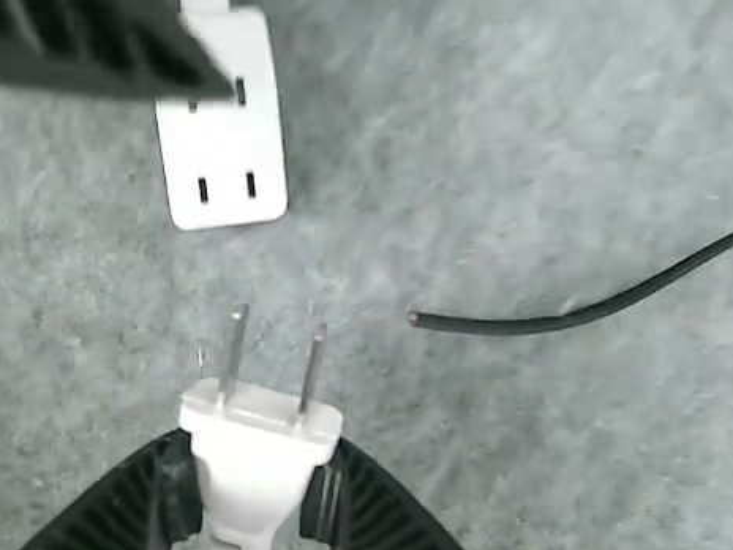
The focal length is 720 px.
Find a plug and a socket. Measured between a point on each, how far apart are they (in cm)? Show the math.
Plug: at (245, 443), depth ≈ 12.0 cm
Socket: at (223, 158), depth ≈ 19.4 cm
Offset across the image ≈ 6.6 cm
Depth offset = 19.4 - 12.0 = 7.4 cm
Distance = sqrt(offset across the image^2 + depth offset^2) = sqrt(6.6^2 + 7.4^2) = 9.9 cm
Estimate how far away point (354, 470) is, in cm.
12.0
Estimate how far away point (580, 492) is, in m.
0.27
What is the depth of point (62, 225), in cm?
20.5
